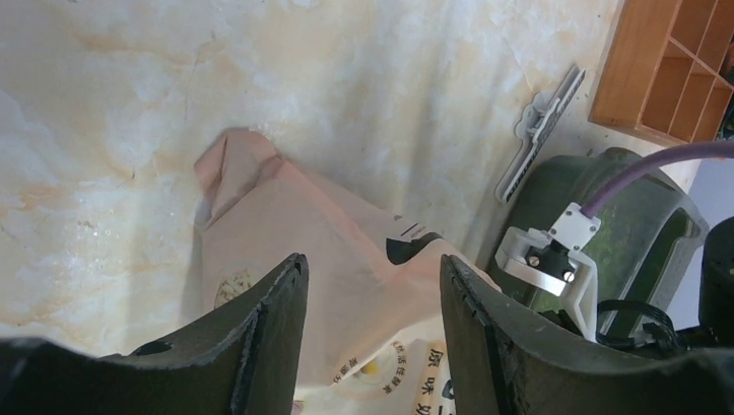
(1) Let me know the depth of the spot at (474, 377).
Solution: 98 mm from the camera.
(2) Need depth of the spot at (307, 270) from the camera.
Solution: 140 mm from the camera.
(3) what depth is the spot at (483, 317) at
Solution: Maybe 94 mm.
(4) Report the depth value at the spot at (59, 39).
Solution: 182 mm from the camera.
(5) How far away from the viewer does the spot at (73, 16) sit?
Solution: Close to 183 mm.
